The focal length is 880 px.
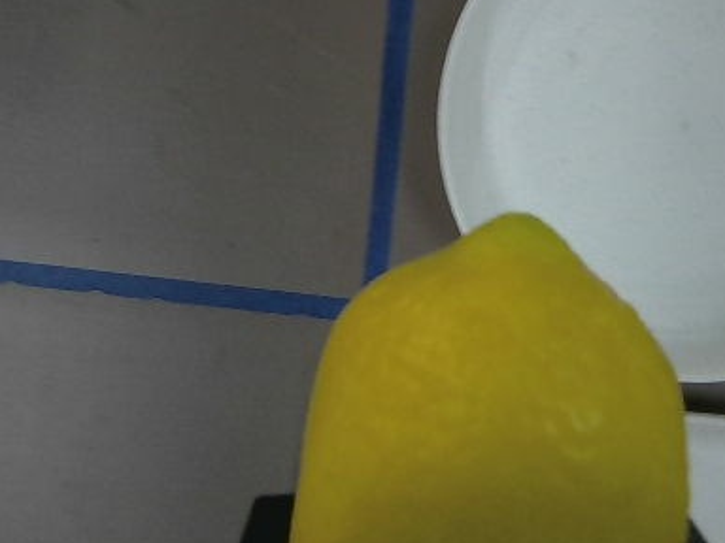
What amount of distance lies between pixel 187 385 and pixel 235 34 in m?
0.149

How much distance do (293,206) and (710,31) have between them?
180 millimetres

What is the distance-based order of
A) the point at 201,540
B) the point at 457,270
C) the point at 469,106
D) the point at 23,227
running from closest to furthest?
1. the point at 457,270
2. the point at 469,106
3. the point at 23,227
4. the point at 201,540

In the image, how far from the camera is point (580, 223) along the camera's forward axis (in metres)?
0.352

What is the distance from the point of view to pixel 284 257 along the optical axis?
366 mm

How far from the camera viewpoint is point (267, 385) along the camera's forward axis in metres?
0.378

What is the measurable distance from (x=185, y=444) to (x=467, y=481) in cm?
27.4

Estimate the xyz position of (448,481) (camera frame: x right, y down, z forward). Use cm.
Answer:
(1.3, 3.1, 13.1)

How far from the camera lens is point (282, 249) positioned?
365 millimetres

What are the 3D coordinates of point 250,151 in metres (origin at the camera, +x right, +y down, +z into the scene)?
(-0.046, -0.049, 0.357)

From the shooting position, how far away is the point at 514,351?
0.445 feet

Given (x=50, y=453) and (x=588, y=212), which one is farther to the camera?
(x=50, y=453)

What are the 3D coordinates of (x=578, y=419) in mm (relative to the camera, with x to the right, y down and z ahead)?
(32, 22, 131)

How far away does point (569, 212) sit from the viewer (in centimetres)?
35.2

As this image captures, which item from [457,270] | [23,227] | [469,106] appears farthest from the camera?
[23,227]

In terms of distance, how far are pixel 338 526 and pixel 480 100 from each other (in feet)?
0.767

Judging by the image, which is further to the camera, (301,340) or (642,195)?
(301,340)

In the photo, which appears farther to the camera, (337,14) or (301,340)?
(301,340)

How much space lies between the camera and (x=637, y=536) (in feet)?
0.431

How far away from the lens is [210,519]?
392 millimetres

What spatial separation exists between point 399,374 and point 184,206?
0.801ft

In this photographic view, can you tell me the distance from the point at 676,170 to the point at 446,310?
238 millimetres

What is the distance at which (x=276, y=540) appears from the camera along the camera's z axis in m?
0.141
